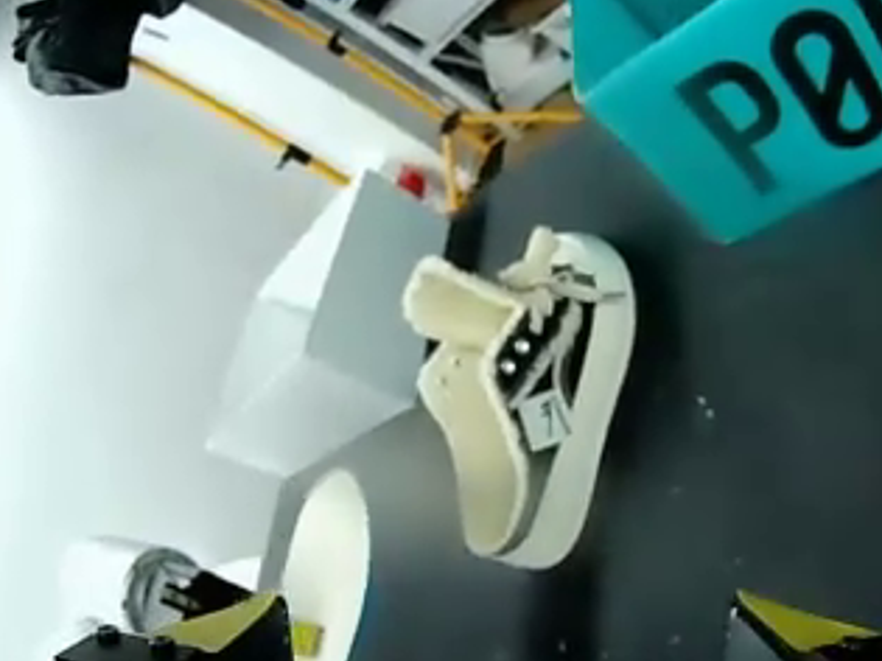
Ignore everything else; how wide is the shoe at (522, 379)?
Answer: 137 millimeters.
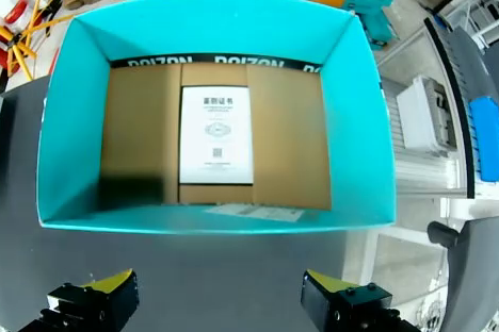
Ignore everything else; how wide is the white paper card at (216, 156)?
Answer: 111 millimeters.
